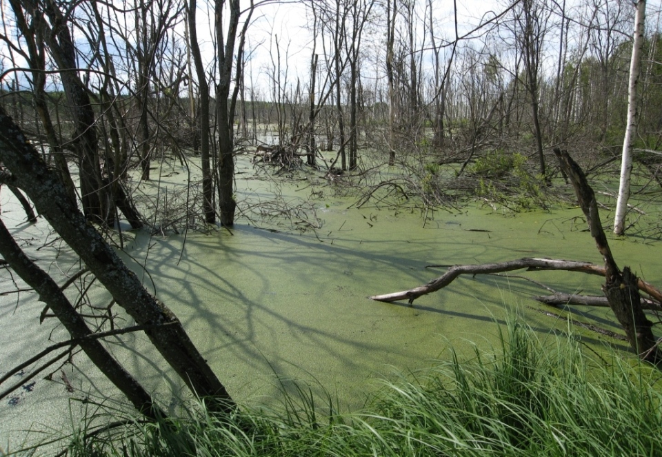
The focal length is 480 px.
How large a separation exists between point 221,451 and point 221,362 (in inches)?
30.9

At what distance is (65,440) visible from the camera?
61.8 inches

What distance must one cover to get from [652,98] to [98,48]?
896cm

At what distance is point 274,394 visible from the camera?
1817 mm

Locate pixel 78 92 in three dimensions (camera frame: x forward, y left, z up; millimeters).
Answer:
(3488, 1835, 991)

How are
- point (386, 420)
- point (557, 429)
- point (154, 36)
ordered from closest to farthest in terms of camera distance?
point (557, 429), point (386, 420), point (154, 36)

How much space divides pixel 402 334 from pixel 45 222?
362cm

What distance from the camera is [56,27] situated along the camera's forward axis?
2.49 m

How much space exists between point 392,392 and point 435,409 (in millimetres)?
200

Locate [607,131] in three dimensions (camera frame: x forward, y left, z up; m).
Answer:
(7.74, -4.46, 1.57)

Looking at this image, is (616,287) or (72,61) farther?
(72,61)

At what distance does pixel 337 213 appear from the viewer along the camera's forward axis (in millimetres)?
4887

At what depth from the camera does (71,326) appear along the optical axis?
1.29 m

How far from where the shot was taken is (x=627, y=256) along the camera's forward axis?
336 centimetres

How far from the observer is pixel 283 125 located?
8.27m

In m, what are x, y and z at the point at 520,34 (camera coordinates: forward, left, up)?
(6.13, -2.42, 2.47)

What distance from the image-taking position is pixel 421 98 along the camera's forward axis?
10586mm

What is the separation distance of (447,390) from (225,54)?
133 inches

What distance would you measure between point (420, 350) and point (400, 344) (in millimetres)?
99

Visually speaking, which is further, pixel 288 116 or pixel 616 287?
pixel 288 116

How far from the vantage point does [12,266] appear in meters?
1.21

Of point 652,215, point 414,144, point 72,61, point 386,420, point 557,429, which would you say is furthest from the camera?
point 414,144

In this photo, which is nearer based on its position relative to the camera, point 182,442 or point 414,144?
point 182,442
